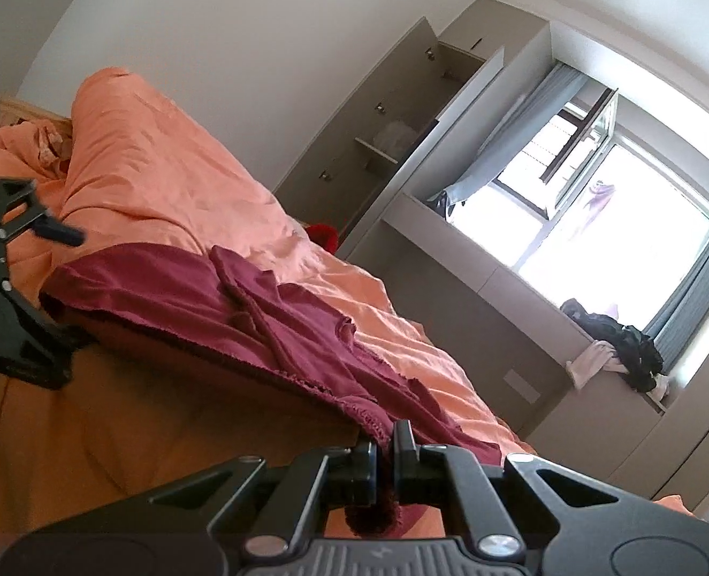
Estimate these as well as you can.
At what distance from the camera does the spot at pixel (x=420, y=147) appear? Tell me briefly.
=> The spot at pixel (x=420, y=147) sits 194.0 centimeters from the camera.
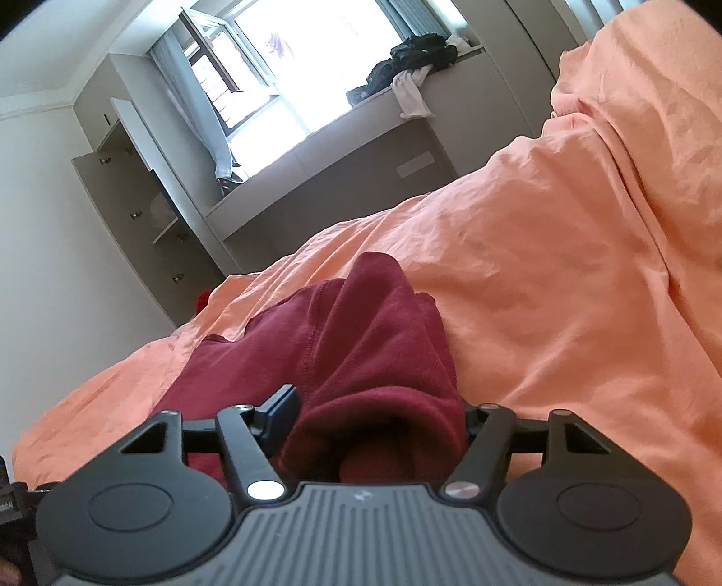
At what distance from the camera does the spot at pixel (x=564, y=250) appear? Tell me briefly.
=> The spot at pixel (x=564, y=250) sits 19.7 centimeters from the camera.
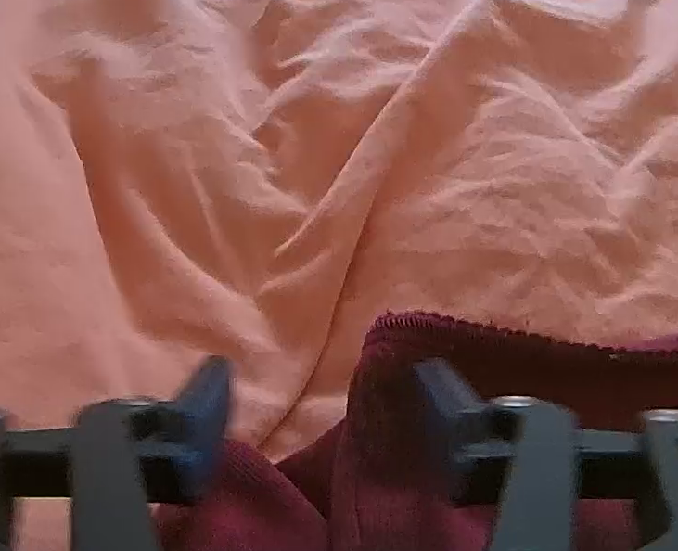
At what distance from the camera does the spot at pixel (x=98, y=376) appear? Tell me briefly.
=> The spot at pixel (x=98, y=376) sits 18.0 centimeters from the camera.
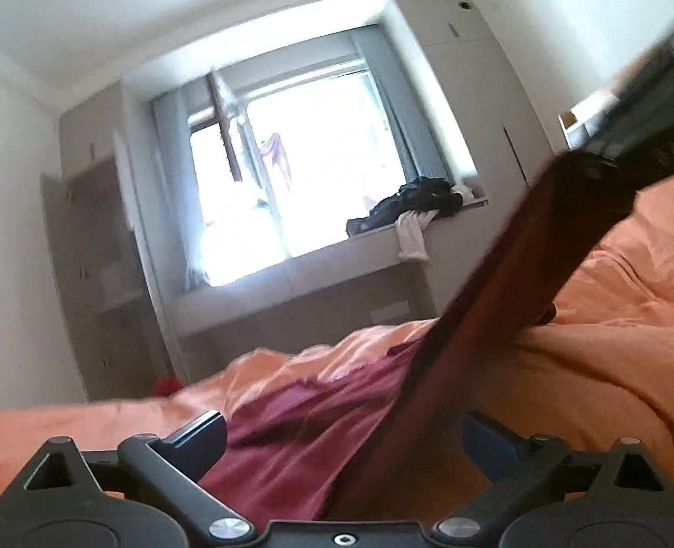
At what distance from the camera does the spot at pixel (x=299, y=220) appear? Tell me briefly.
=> The spot at pixel (x=299, y=220) sits 279.9 centimeters from the camera.
